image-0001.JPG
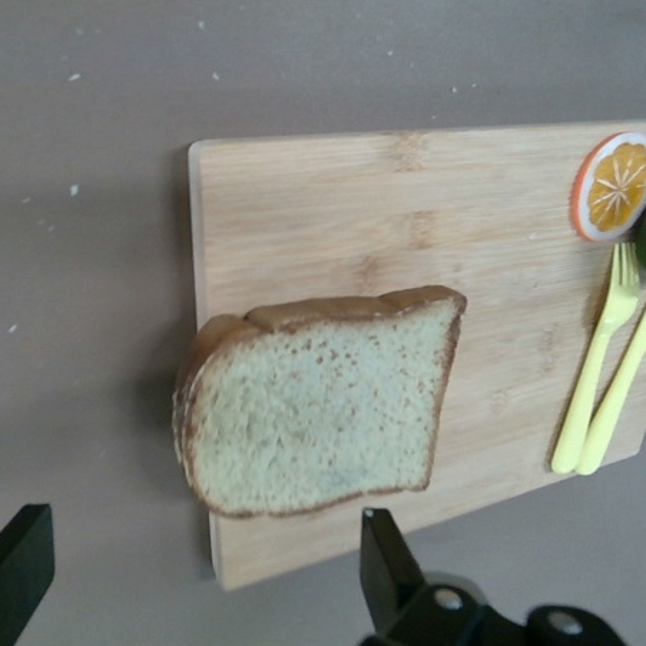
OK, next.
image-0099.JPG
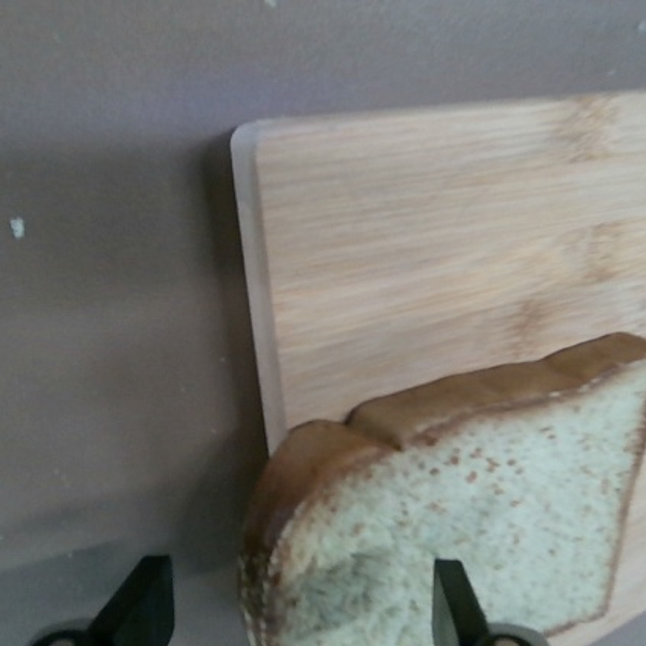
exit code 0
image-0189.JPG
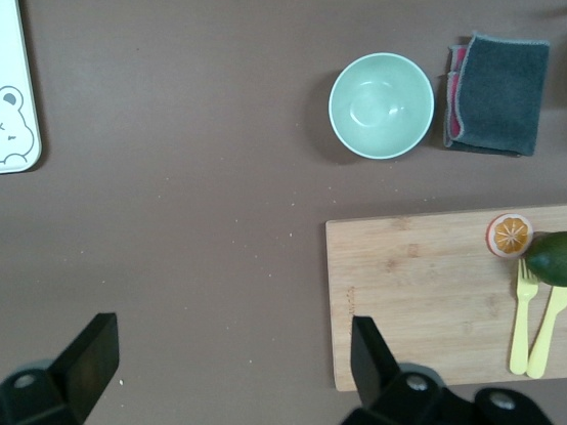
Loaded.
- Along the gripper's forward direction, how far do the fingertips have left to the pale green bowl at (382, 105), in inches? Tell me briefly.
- About 13.5 in.
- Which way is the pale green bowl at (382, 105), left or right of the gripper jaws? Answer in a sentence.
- I'd say right.
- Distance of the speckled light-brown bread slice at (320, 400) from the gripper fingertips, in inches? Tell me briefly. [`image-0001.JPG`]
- About 4.3 in.
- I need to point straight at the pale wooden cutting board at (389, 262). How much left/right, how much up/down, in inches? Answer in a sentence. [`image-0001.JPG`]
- You'd go 3.1 in right and 3.0 in up.
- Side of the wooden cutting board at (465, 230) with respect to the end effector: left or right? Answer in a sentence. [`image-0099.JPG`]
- That's right.
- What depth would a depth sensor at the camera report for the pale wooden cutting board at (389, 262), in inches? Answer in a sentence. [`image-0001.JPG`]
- It's about 10.6 in away.
